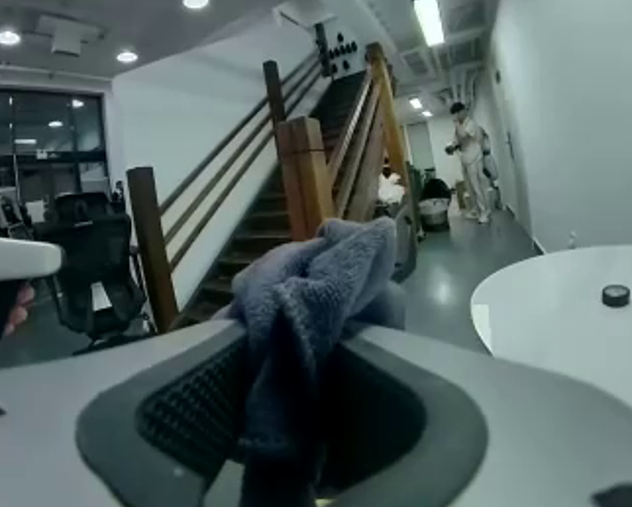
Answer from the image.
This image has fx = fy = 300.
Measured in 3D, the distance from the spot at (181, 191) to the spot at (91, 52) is 5.67 meters.
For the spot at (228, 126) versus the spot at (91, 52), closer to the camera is the spot at (228, 126).
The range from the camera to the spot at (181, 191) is 2.22 meters.
